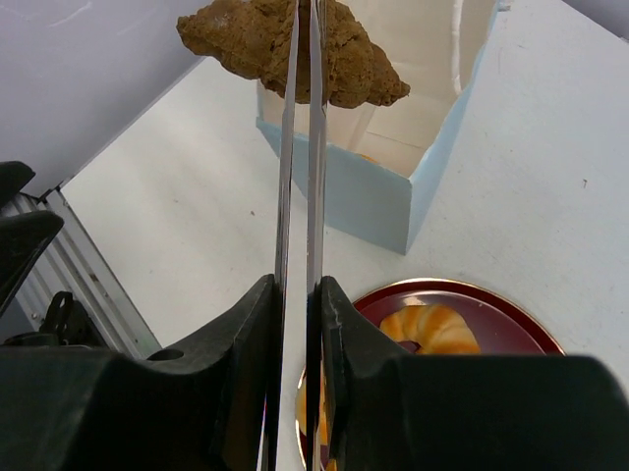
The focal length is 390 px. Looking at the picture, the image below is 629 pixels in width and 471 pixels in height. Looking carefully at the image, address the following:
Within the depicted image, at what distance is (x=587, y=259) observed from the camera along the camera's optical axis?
431mm

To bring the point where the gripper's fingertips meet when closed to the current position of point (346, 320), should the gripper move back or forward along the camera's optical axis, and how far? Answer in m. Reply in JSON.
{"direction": "back", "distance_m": 0.051}

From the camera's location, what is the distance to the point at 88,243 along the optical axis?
22.62 inches

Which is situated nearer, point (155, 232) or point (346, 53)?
point (346, 53)

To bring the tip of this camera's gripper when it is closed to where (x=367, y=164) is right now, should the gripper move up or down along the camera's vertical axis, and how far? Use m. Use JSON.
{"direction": "up", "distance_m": 0.062}

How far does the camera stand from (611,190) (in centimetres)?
44.0

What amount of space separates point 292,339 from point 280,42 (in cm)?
37.0

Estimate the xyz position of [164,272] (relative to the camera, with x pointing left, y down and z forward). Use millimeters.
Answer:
(208, 43, 531)

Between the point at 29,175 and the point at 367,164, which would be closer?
the point at 367,164

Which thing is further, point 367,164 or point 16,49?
point 16,49

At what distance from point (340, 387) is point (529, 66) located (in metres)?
0.557

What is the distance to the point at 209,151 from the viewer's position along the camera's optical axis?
0.556 meters

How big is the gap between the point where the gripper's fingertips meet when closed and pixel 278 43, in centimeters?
11.0

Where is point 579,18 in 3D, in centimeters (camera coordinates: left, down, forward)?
(-33.8, -28.6, 48.8)

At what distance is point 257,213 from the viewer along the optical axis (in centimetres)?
52.1

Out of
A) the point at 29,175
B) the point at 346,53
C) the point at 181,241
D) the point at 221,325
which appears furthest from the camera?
the point at 181,241

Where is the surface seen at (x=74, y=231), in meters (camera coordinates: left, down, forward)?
(0.369, -0.016, 0.585)

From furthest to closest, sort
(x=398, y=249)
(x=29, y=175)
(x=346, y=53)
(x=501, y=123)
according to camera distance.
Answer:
(x=501, y=123) > (x=398, y=249) > (x=29, y=175) > (x=346, y=53)

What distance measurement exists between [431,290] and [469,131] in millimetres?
210

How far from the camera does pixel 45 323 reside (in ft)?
1.672

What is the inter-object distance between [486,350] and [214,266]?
35.1cm

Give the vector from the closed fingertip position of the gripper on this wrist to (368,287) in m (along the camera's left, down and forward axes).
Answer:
(-0.071, 0.041, 0.322)

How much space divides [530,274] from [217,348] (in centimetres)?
44.9

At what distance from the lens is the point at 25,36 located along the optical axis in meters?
0.451

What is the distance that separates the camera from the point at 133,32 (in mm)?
532

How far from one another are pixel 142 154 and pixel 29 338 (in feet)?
0.957

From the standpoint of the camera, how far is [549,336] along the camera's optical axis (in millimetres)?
401
